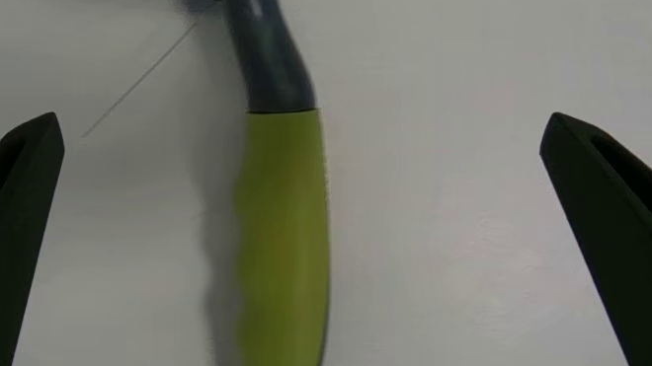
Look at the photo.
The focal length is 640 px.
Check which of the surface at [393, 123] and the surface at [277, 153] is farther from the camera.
surface at [393, 123]
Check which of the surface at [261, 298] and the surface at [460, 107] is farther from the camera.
surface at [460, 107]
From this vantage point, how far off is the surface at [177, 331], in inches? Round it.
8
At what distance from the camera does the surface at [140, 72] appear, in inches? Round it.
8
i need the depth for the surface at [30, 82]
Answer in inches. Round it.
8
